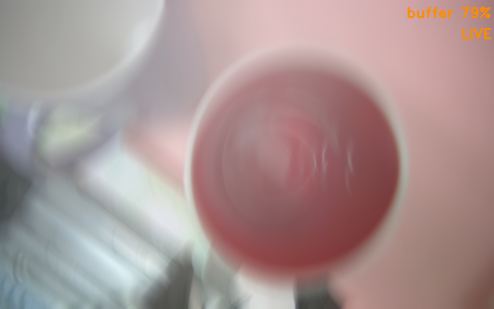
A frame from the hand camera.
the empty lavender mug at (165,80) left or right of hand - Left
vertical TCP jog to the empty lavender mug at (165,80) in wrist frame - Up: 8.4 centimeters
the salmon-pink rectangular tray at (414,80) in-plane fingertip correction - Right: 14.1 centimeters, then up: 8.1 centimeters
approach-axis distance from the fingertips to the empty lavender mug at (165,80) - 2.4 centimeters
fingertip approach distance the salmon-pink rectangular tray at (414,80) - 9.0 centimeters
